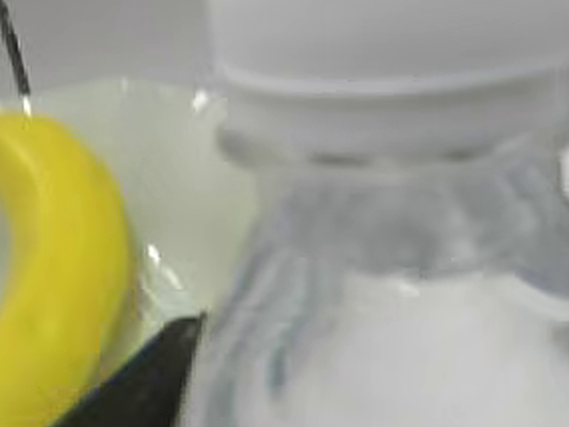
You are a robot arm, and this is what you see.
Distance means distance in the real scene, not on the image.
spatial distance pixel <150, 208> to pixel <74, 234>	3.7 cm
pixel <164, 382> camera depth	10.4 cm
farthest of pixel <168, 40> and pixel <60, 278>	Pixel <168, 40>
